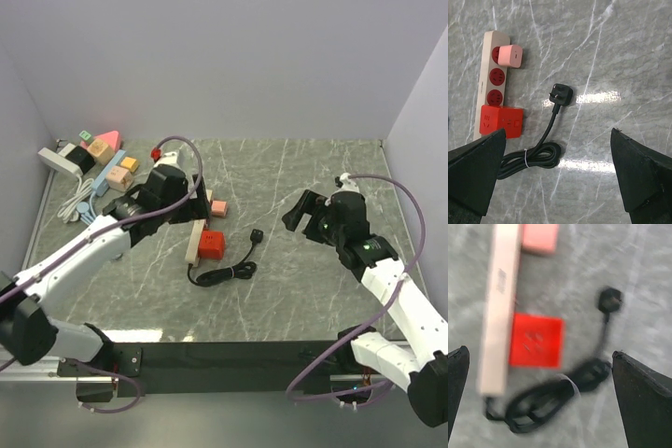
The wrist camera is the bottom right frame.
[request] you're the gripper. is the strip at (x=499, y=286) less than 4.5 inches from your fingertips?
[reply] no
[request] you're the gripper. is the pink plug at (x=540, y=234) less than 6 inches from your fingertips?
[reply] no
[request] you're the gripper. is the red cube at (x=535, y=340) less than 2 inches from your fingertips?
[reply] no
